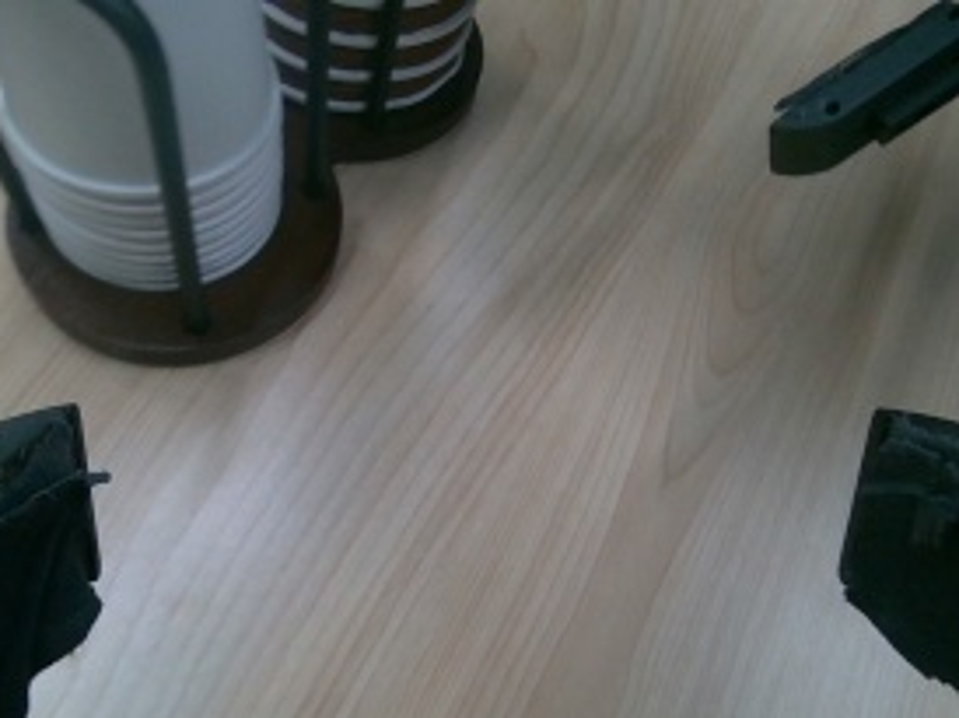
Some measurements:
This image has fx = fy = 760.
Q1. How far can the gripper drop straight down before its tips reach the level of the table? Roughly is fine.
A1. 11 cm.

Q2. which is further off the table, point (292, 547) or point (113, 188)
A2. Point (113, 188).

